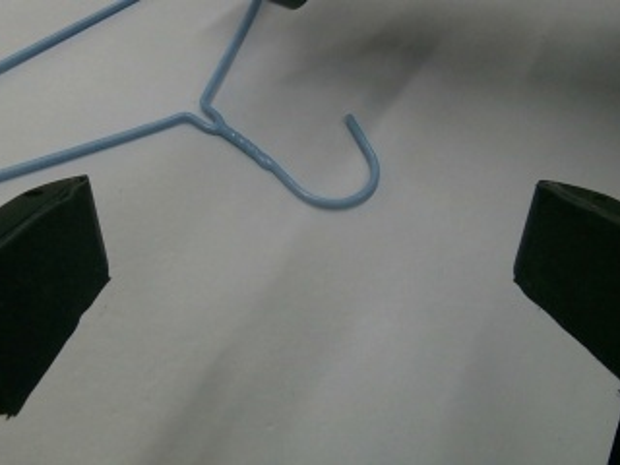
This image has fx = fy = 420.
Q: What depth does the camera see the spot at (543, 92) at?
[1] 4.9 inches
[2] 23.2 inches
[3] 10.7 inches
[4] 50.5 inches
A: 3
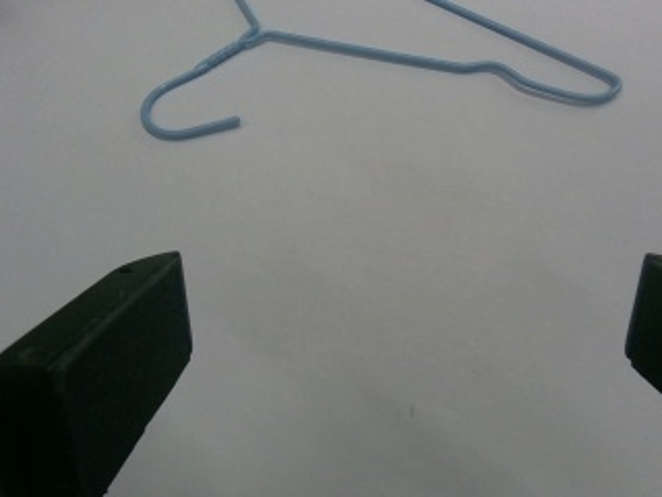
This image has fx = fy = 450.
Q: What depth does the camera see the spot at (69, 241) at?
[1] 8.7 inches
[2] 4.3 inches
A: 1
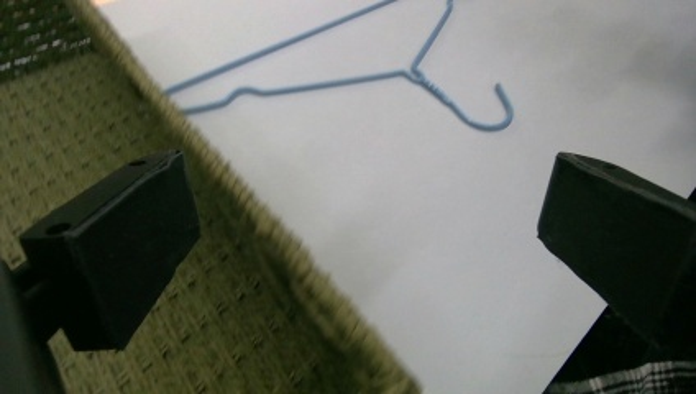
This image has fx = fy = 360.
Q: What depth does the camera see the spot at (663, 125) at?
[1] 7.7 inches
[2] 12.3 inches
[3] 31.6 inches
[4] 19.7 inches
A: 2
